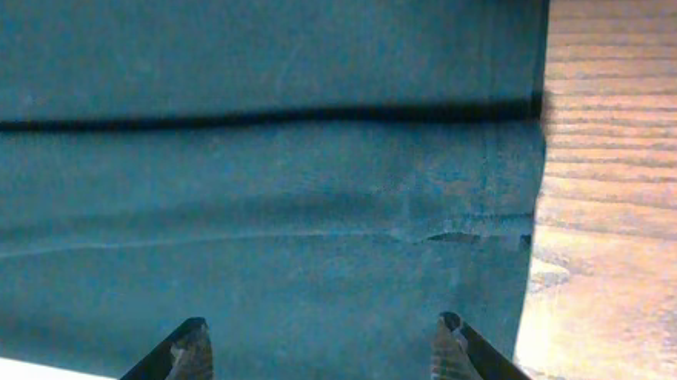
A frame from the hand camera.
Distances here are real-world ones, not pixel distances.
Distance (point column 666, row 94, point column 437, row 42) - 8 centimeters.
depth order point column 666, row 94 vs point column 657, row 362 - farther - Point column 657, row 362.
viewer distance to point column 148, row 23 - 20 centimeters.
depth reading for point column 497, row 190 - 19 centimeters.
point column 377, row 5 distance from lens - 19 centimeters.
